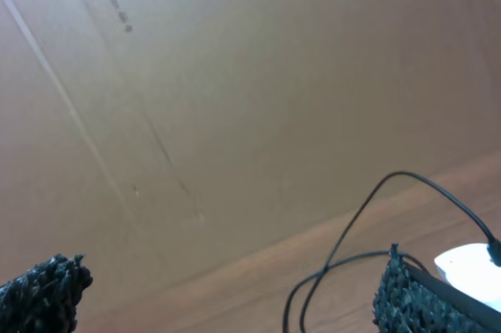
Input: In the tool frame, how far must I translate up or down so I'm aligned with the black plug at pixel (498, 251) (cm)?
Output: Move 11.5 cm down.
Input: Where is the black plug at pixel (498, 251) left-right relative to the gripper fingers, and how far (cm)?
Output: 23.3 cm to the right or so.
